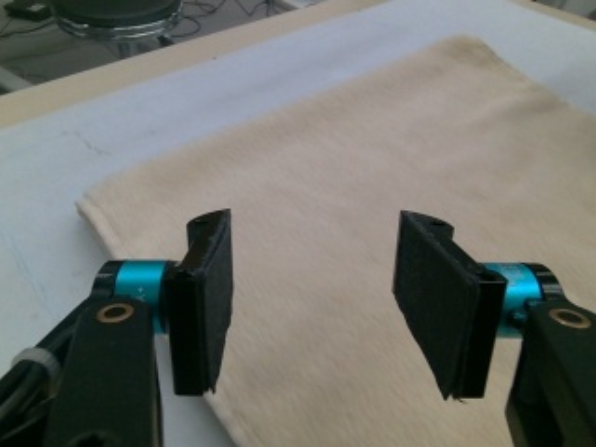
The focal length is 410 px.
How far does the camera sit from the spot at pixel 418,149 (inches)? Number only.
11.6
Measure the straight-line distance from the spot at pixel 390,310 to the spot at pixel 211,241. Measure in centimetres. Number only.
13.8
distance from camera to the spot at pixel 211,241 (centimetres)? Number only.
8.6
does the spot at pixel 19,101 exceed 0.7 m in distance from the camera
No
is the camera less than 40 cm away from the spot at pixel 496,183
Yes
